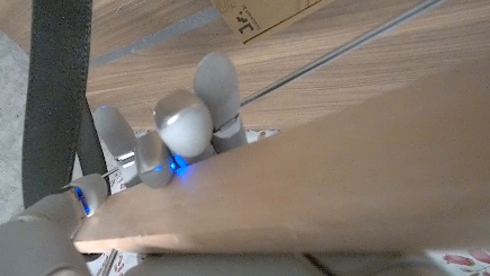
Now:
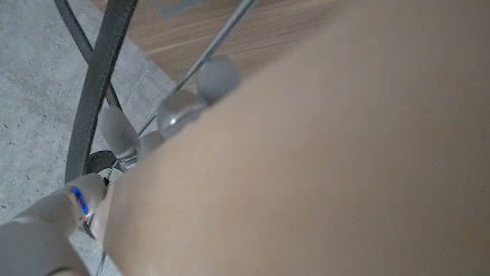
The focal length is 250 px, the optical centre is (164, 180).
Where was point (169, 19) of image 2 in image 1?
[96, 69]
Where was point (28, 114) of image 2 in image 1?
out of view
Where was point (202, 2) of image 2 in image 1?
[124, 58]
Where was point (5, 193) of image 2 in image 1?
out of view
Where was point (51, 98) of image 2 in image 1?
out of view
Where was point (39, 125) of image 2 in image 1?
out of view
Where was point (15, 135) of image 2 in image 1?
out of view
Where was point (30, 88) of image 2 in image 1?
out of view
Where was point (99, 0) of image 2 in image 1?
[27, 45]
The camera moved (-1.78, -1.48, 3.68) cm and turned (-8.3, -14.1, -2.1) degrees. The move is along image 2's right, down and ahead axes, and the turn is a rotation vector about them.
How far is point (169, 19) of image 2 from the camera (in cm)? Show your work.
In image 1: (96, 69)
Lens distortion: small, but non-square pixels can throw off triangulation
Depth ≈ 56.3 cm
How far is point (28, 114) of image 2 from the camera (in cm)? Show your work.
In image 1: out of view, so can't triangulate
Depth ≈ 66.0 cm
